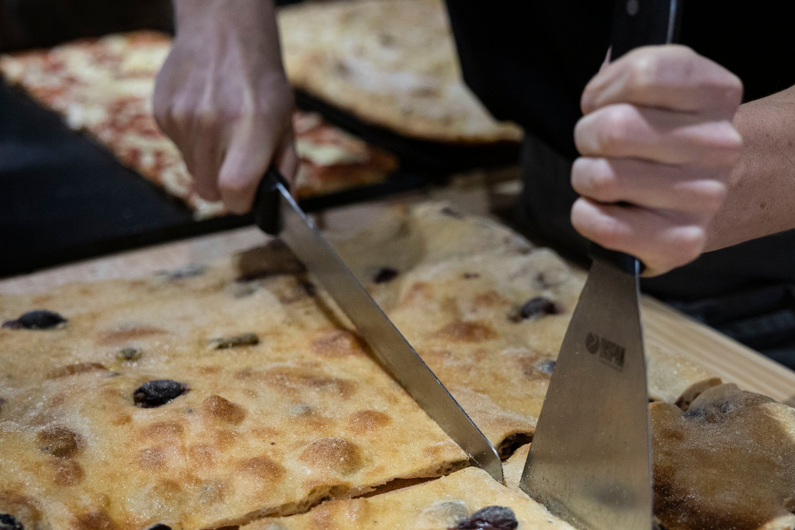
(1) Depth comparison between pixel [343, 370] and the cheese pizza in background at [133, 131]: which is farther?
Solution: The cheese pizza in background at [133, 131].
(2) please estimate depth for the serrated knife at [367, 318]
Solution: About 72.9 cm.
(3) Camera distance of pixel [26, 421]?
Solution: About 65.9 cm.
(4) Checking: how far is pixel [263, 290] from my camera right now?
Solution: About 77.2 cm.
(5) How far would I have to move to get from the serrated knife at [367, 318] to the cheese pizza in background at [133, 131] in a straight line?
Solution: About 40.6 cm.
